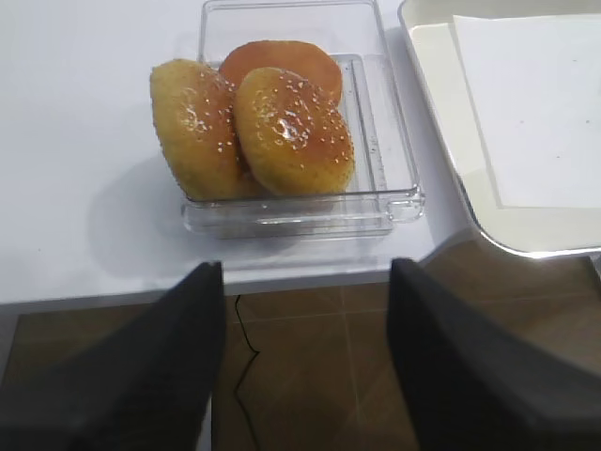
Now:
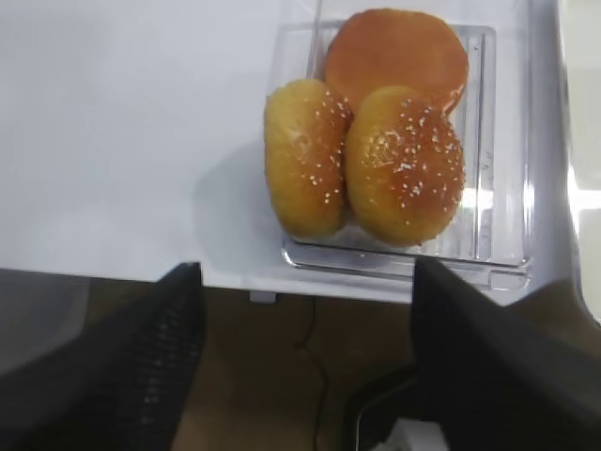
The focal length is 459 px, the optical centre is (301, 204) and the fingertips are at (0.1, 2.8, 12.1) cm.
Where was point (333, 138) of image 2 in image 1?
[220, 98]
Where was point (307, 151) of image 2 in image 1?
[193, 100]
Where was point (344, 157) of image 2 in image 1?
[233, 115]
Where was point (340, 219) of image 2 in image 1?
[238, 179]
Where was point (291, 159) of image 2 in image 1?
[177, 106]
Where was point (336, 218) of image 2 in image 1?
[234, 176]
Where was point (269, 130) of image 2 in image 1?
[154, 86]
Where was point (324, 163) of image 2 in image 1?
[213, 114]
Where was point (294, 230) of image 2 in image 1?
[189, 182]
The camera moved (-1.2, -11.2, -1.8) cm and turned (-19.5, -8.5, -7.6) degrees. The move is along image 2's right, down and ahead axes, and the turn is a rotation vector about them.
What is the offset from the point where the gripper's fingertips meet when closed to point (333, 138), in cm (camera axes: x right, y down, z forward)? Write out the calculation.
Match in image 1: (220, 98)
Lens distortion: small
Corrected for the turn = (220, 98) rotated by (19.5, 8.5, 7.6) degrees = (310, -92)
Parallax in y = -92 - 138 = -230 px
Pixels from centre = -92 - 204 = -296 px
Depth = (focal length · move down - pixels from centre · move ahead) / parallax = (459 · (-11.2) - (-296) · (-1.8)) / (-230) = (-5140.8 - 532.8) / (-230) = -5673.6 / (-230) = 24.7 cm
Right of the camera = (x - centre x) · depth / focal length = (333 - 301) · 24.7 / 459 = 1.7 cm
Down from the camera = (y - centre y) · depth / focal length = (138 - 204) · 24.7 / 459 = -3.6 cm
Offset = (right, down, depth) - fingertips = (1.7, -3.6, 24.7) - (0.1, 2.8, 12.1) = (1.6, -6.4, 12.6) cm
Would closing now pinch that exact spot? no
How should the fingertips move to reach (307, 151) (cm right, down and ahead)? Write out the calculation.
Match in image 1: (193, 100)
Lens distortion: small
Corrected for the turn = (193, 100) rotated by (19.5, 8.5, 7.6) degrees = (280, -92)
Parallax in y = -92 - 151 = -243 px
Pixels from centre = -92 - 204 = -296 px
Depth = (focal length · move down - pixels from centre · move ahead) / parallax = (459 · (-11.2) - (-296) · (-1.8)) / (-243) = (-5140.8 - 532.8) / (-243) = -5673.6 / (-243) = 23.3 cm
Right of the camera = (x - centre x) · depth / focal length = (307 - 301) · 23.3 / 459 = 0.3 cm
Down from the camera = (y - centre y) · depth / focal length = (151 - 204) · 23.3 / 459 = -2.7 cm
Offset = (right, down, depth) - fingertips = (0.3, -2.7, 23.3) - (0.1, 2.8, 12.1) = (0.2, -5.5, 11.2) cm
Would closing now pinch that exact spot? no
